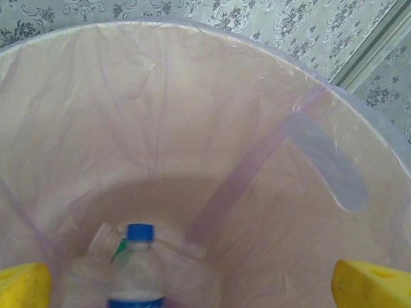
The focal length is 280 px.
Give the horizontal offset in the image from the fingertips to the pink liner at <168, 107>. Measured left/right from the fingertips, the pink liner at <168, 107> sits 2 cm left.
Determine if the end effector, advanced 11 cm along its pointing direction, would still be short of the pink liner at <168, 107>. Yep.
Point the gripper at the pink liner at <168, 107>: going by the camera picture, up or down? Going by the hand-eye camera, the hand must shift toward the pink liner at <168, 107> up.
